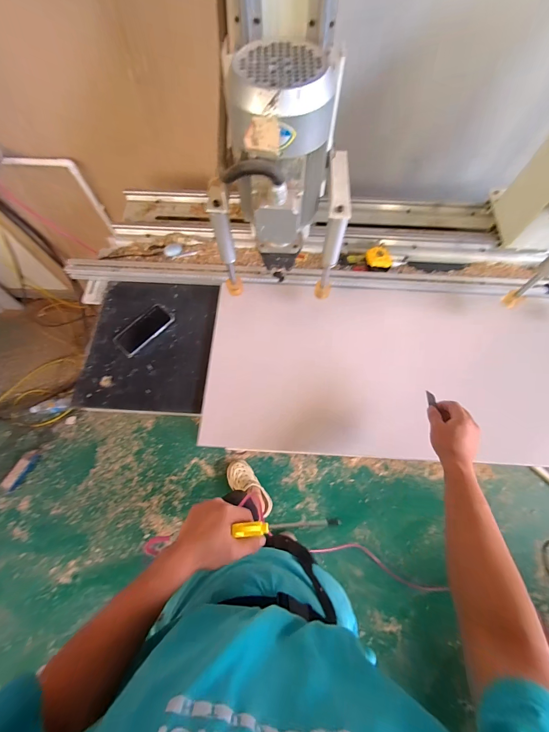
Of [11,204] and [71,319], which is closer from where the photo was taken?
[11,204]

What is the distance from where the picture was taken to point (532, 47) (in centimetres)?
75.5

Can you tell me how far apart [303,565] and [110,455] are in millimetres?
1206

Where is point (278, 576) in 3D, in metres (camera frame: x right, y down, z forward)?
(0.007, 0.332, 0.471)

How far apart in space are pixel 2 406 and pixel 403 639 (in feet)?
6.869

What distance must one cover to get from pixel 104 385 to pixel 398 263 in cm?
87.4

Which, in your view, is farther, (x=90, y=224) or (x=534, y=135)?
(x=90, y=224)

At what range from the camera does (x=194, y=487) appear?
1.418 m

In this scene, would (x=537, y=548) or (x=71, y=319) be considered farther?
(x=71, y=319)

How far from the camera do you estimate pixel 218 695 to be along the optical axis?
0.774 ft

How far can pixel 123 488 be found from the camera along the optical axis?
1382 millimetres

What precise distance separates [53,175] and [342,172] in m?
1.128

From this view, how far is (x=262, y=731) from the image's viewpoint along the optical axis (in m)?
0.223

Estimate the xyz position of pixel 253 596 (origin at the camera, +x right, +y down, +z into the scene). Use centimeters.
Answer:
(-3.1, 33.1, 42.9)

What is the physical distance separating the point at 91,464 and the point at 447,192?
1.874m

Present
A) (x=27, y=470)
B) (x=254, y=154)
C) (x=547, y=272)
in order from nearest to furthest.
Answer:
(x=254, y=154)
(x=547, y=272)
(x=27, y=470)

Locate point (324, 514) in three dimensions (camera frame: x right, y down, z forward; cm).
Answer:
(22.3, 67.0, 134.5)

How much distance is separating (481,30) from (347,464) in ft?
5.045

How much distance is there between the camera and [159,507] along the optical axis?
1362 mm

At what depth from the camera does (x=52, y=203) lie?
1.139 m

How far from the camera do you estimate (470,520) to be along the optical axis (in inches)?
16.73

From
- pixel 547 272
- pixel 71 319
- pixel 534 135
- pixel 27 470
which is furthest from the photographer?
pixel 71 319

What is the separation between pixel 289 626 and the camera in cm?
35.7
